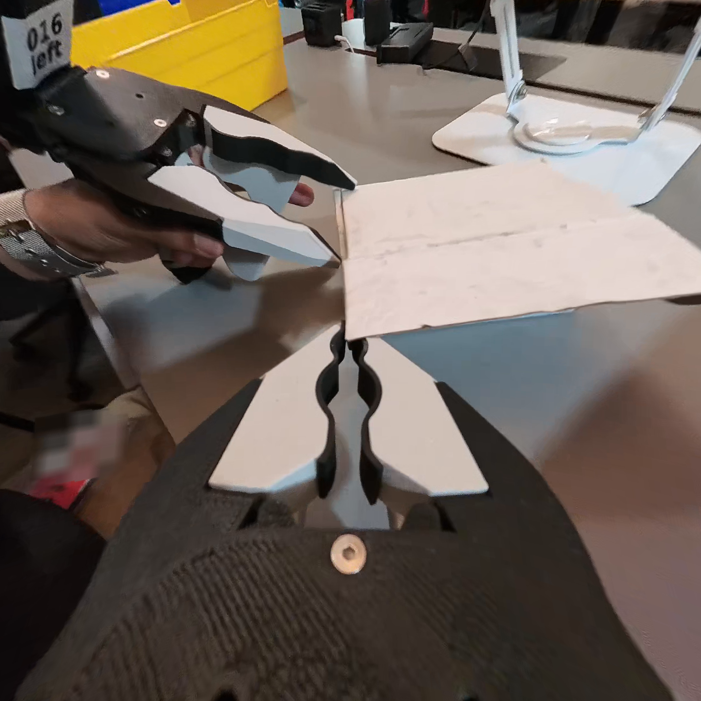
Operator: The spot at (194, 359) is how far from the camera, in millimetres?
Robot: approximately 214 millimetres
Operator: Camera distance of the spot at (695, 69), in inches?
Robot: approximately 14.5 inches
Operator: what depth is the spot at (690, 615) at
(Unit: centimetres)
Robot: approximately 11.9 centimetres
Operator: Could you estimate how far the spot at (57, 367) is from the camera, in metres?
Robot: approximately 1.153 metres
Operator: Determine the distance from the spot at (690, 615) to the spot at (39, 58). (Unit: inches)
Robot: approximately 14.4 inches
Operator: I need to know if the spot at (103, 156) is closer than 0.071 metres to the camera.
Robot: no
